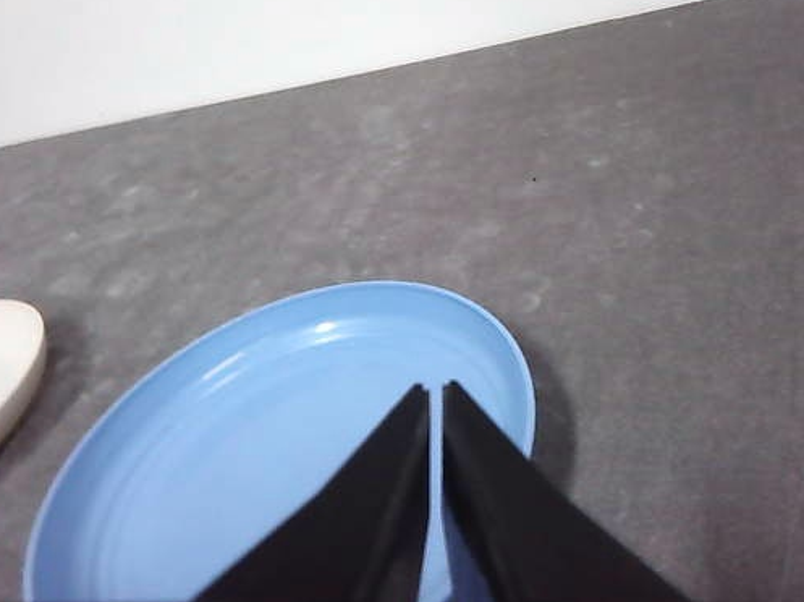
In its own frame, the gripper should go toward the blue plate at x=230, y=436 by 0.09 meters left and 0.13 meters down.
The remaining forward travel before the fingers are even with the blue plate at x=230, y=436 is 0.17 meters.
